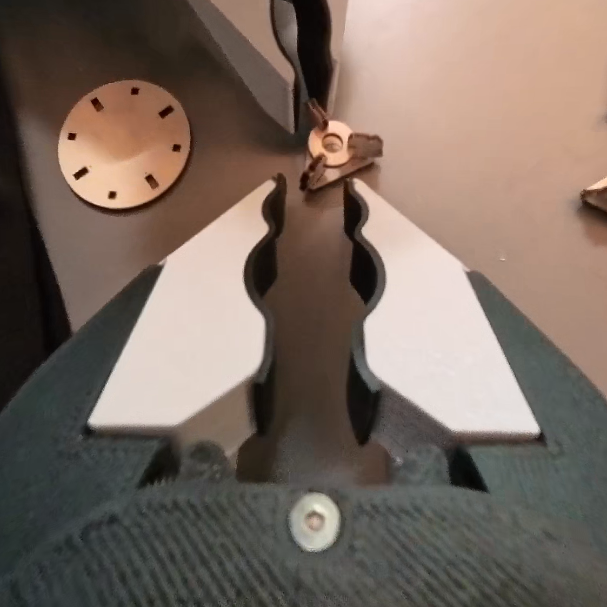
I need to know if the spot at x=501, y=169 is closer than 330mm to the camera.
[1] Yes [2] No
1
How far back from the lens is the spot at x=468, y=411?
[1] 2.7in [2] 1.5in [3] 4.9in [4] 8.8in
1
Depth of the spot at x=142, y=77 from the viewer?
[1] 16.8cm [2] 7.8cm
1
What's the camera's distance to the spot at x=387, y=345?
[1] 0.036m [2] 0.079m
2
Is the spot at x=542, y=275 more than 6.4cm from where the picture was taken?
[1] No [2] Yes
2
